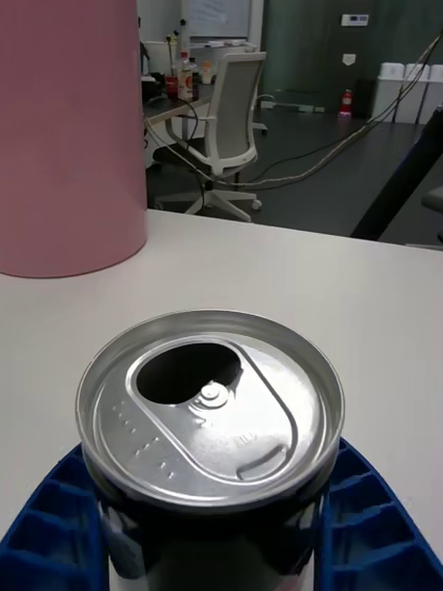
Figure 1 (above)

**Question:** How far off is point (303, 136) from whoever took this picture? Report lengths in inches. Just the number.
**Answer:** 192.5

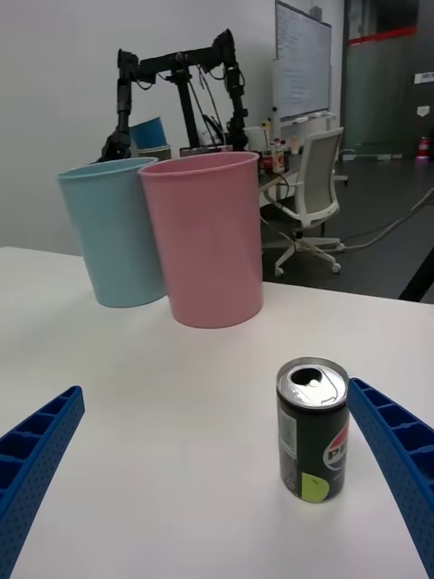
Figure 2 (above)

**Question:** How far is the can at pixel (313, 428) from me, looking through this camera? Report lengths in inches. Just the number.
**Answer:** 9.3

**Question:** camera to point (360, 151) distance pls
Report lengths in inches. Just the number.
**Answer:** 256.8

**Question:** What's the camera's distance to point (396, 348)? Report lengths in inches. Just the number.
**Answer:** 16.9

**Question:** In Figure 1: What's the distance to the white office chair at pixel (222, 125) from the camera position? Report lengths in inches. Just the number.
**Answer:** 86.5

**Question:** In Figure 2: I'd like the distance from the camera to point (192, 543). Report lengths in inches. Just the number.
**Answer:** 10.2

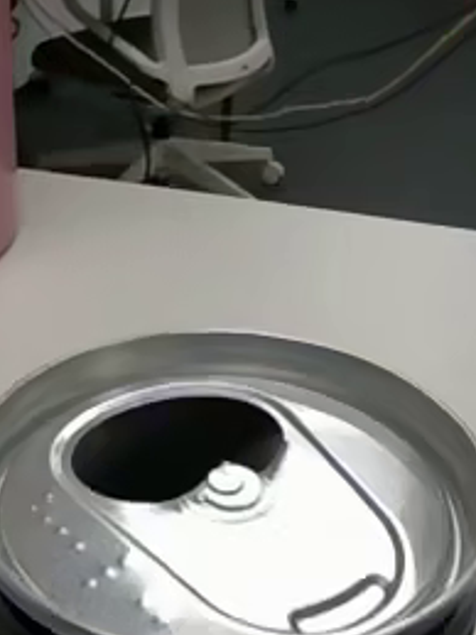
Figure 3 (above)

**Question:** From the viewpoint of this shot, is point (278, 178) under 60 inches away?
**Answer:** no

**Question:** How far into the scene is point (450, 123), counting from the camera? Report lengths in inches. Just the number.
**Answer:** 138.3

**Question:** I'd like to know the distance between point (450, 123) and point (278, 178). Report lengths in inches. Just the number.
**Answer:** 37.0

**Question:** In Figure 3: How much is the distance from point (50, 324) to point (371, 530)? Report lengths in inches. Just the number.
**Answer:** 9.9

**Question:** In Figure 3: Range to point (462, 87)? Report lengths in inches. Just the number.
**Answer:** 155.1

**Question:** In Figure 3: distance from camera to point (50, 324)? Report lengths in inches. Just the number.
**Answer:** 12.9

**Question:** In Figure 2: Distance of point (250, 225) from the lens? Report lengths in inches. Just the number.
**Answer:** 18.5

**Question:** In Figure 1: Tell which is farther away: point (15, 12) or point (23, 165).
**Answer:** point (23, 165)

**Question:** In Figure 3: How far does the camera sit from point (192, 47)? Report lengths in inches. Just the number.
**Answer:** 92.5

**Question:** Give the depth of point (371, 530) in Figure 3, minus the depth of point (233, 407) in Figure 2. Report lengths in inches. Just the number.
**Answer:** -11.2

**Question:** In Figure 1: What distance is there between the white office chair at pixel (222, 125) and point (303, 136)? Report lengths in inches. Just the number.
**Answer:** 118.9

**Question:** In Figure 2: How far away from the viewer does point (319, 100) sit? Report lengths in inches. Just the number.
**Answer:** 165.6

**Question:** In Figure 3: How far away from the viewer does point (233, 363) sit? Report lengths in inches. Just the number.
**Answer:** 4.5

